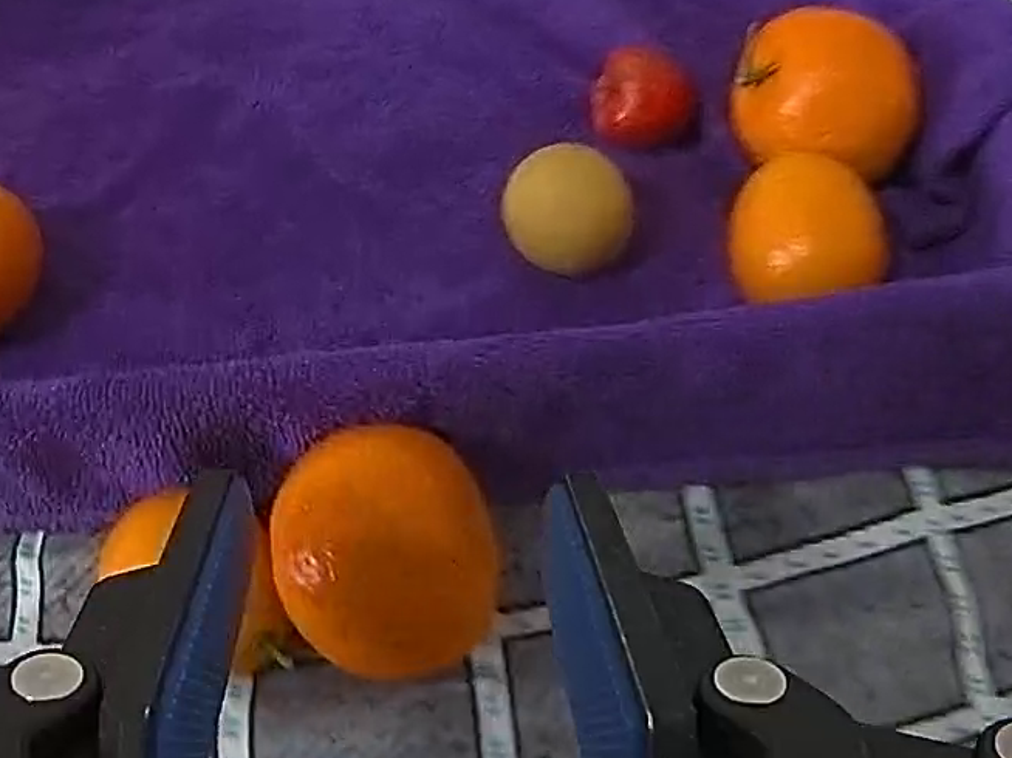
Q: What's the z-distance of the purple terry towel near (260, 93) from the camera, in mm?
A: Its depth is about 251 mm.
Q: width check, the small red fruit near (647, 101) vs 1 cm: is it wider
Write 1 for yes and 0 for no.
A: 1
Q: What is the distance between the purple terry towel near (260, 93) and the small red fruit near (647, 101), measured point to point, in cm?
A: My estimate is 10.2 cm.
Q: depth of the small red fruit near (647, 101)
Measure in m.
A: Maybe 0.208 m.
